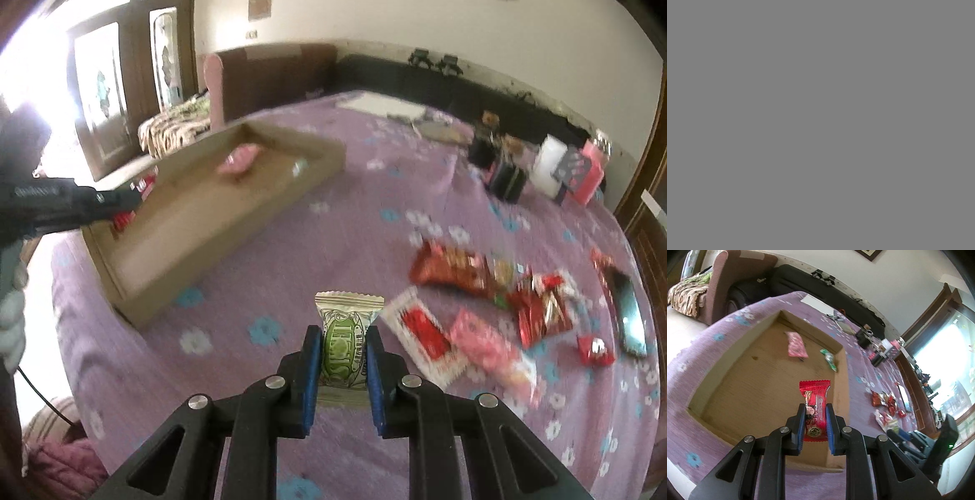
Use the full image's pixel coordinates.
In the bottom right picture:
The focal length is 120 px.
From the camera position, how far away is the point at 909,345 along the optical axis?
1245mm

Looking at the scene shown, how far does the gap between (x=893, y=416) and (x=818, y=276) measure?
67.88 inches

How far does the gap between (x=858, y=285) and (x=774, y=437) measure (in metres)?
1.898

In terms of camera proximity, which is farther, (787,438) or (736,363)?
(736,363)

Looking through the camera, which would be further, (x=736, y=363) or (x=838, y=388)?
(x=838, y=388)

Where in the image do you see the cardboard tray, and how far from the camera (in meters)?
(730,365), 0.150 meters

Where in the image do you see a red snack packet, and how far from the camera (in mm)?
(816, 396), 126 mm

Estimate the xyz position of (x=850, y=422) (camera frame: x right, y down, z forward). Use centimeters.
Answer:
(7.3, 9.7, 22.4)

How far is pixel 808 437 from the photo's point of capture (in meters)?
0.106

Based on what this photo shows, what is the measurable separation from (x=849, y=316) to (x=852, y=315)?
0.057 metres

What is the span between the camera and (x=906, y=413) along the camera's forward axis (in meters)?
0.451

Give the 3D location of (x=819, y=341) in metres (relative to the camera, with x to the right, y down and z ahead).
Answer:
(0.011, -0.096, 0.315)

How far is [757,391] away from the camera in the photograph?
0.159 m

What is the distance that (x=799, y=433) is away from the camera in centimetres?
7.6

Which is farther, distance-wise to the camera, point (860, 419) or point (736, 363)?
point (860, 419)

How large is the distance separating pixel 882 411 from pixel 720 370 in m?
0.415

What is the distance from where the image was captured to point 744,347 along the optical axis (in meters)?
0.176

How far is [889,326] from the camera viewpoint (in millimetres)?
1579

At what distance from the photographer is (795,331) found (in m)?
0.298
